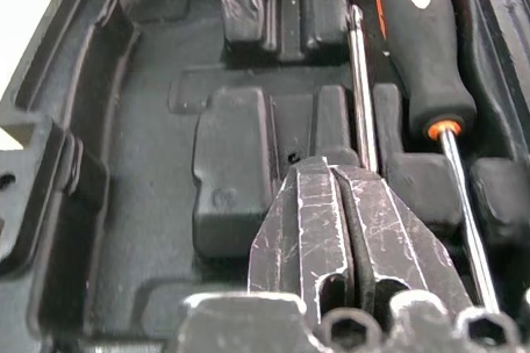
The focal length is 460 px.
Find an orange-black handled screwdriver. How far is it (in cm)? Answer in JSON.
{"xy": [425, 38], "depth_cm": 14.3}
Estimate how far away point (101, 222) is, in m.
0.133
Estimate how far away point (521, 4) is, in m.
0.149
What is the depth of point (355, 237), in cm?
7.0
